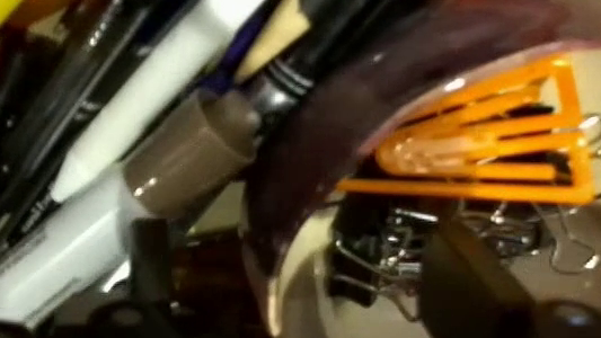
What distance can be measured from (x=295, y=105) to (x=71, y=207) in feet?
0.169

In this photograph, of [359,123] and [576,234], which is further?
[576,234]

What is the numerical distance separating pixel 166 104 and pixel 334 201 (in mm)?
46

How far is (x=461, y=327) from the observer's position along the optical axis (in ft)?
0.501

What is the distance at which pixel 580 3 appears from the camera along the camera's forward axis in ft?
0.556

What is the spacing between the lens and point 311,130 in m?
0.165

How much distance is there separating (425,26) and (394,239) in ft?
0.181

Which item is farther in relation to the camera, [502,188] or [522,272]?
[522,272]

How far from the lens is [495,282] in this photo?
144 millimetres

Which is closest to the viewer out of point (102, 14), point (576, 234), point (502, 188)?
point (102, 14)

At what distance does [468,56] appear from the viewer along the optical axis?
0.157 metres

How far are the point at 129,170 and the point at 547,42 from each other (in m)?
0.081

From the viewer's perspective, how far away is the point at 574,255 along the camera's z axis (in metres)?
0.215

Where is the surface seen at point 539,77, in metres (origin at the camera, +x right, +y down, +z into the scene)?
(0.048, -0.019, 0.181)

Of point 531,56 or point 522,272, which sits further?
point 522,272

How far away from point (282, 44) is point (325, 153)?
0.076ft

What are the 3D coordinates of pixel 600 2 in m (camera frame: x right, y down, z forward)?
(0.056, -0.032, 0.173)

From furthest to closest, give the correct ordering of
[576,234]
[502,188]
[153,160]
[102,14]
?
[576,234] → [502,188] → [153,160] → [102,14]

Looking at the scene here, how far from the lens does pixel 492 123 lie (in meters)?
0.184

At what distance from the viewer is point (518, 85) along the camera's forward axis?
0.592 ft

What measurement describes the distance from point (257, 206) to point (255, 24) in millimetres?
39

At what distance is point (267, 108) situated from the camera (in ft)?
0.557

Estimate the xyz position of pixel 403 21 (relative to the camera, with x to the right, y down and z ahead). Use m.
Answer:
(0.019, -0.029, 0.169)
